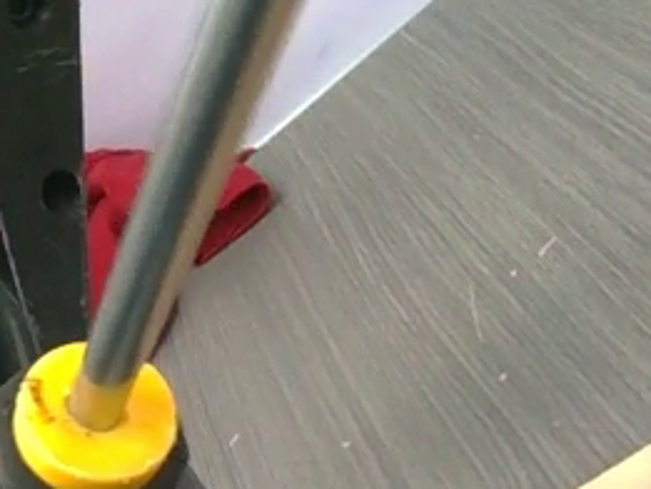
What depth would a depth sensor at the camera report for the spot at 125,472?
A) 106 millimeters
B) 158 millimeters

A) 106 millimeters

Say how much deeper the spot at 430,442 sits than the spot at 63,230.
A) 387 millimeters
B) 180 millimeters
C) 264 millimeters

C) 264 millimeters

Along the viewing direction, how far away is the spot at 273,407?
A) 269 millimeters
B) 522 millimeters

B) 522 millimeters

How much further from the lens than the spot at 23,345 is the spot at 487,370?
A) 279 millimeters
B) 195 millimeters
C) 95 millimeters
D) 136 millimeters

A) 279 millimeters

